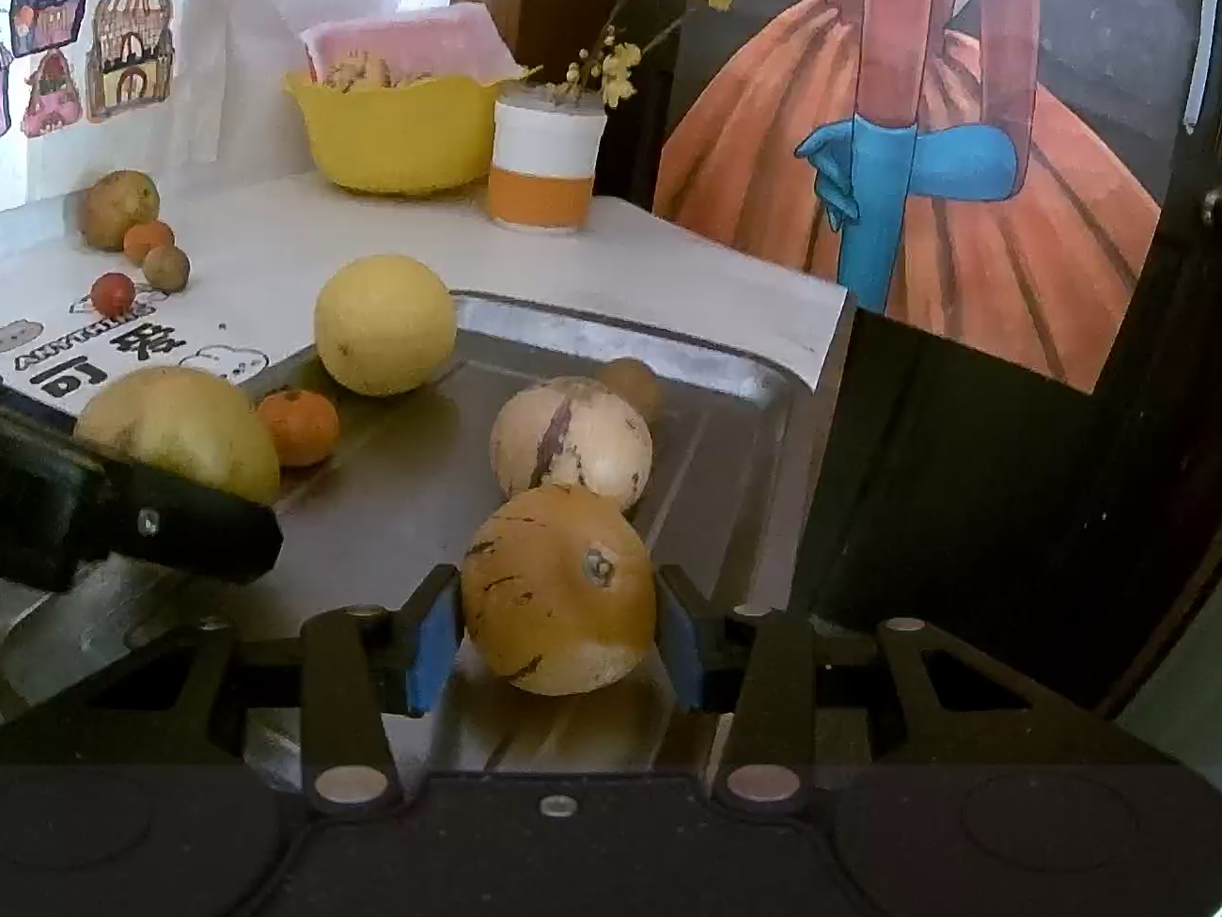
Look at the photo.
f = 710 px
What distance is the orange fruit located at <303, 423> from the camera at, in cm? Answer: 22 centimetres, roughly.
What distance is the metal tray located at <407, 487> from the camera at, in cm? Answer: 23 centimetres, roughly.
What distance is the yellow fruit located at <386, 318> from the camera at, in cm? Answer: 25 centimetres, roughly.
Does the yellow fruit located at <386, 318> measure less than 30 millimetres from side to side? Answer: no
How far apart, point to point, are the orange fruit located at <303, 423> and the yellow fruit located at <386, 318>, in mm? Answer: Around 52 millimetres, point to point.
